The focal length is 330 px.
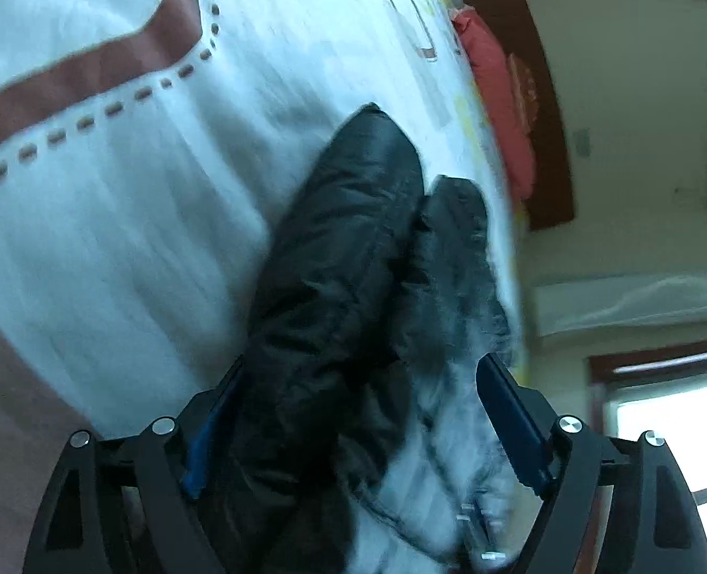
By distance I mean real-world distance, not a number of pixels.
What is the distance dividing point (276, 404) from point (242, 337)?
1.66 inches

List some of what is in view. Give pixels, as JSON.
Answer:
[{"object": "padded sleeve", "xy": [339, 251]}]

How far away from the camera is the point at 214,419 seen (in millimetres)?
82

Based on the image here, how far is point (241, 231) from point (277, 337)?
0.173 ft

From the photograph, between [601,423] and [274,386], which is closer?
[274,386]

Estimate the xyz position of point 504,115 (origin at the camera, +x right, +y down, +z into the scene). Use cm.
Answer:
(59.4, -67.6, 105.8)

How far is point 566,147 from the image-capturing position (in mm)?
1402

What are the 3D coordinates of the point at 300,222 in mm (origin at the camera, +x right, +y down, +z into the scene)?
(-22, -27, 132)

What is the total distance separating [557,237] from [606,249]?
1.095 feet

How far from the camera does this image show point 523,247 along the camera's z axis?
1697 mm

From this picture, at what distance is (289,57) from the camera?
15.8cm

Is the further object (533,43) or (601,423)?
(533,43)

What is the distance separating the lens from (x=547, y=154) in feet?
4.803

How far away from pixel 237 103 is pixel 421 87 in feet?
1.121

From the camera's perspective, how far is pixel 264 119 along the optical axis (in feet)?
0.469

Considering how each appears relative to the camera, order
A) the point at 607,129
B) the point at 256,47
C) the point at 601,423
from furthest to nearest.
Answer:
the point at 607,129 > the point at 601,423 > the point at 256,47

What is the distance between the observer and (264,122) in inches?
5.62

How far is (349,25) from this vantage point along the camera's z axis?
22.0cm
